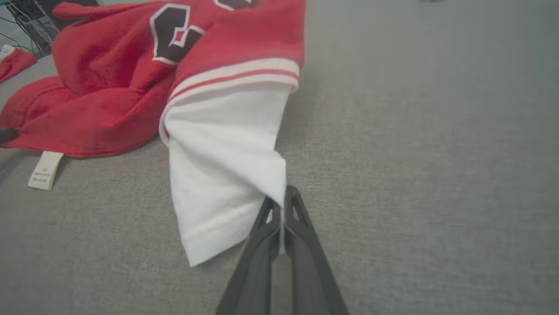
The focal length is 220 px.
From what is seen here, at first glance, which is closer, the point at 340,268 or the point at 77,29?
the point at 340,268

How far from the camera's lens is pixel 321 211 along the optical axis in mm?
119

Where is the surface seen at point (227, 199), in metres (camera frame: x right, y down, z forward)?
(-0.027, 0.012, 0.111)

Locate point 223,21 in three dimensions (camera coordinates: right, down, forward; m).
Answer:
(-0.034, -0.094, 0.129)

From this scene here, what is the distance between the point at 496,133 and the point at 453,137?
27 millimetres

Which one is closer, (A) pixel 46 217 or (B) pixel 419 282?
(B) pixel 419 282

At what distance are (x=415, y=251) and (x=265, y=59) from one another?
0.126 meters

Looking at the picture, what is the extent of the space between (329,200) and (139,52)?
172mm

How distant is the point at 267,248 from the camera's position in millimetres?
72

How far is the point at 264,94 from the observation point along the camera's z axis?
0.121 m

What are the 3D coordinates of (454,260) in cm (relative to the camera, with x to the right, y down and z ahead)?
(8.3, 4.0, 9.9)

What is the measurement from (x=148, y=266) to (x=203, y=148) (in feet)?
0.246

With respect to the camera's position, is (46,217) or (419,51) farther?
(419,51)

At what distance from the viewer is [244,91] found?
0.119m

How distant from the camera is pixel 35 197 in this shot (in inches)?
6.34

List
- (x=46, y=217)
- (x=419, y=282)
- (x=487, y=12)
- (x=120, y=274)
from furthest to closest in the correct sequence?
(x=487, y=12) → (x=46, y=217) → (x=120, y=274) → (x=419, y=282)

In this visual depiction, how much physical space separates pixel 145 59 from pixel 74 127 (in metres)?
0.075

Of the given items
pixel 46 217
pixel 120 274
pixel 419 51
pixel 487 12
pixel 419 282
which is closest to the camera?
pixel 419 282

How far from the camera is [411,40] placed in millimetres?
207

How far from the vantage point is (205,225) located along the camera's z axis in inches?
4.25

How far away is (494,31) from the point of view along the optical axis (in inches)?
8.06

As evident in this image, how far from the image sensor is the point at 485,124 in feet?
0.442

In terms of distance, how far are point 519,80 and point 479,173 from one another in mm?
109
